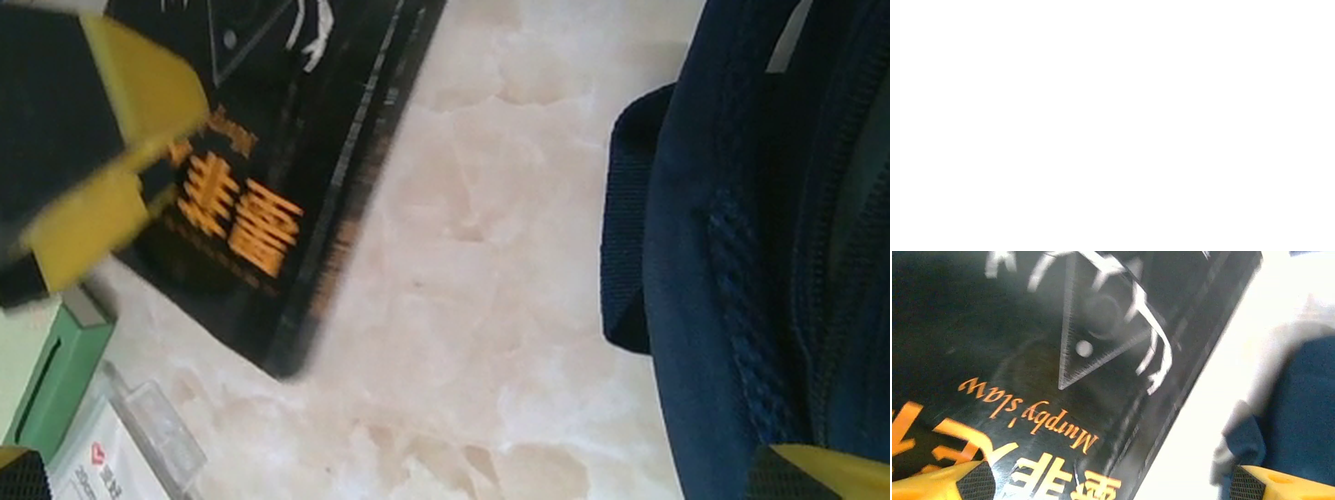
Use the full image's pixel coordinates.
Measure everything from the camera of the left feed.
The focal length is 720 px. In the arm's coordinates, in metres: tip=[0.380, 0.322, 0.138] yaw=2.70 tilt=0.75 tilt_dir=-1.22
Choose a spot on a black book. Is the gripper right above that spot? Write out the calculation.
Black book: at (321, 2)
Going straight down, the gripper lands at: (650, 358)
Error right in the image ~ -0.099 m
Error up in the image ~ 0.113 m
Image right, in the arm's axes = (cos(yaw), sin(yaw)) = (cos(2.70), sin(2.70)) = (-0.904, 0.427)
Image up, in the arm's axes = (-sin(yaw), cos(yaw)) = (-0.427, -0.904)
Move = error right * image right + error up * image up = -0.099 * (-0.904, 0.427) + 0.113 * (-0.427, -0.904) = (0.041, -0.144) m
New position = tip + move = (0.380, 0.322) + (0.041, -0.144) = (0.421, 0.178) m
Length of the move = sqrt(0.041**2 + (-0.144)**2) = 0.150 m
Lined up (within 0.02 m)? 0.150 >= 0.02, so no
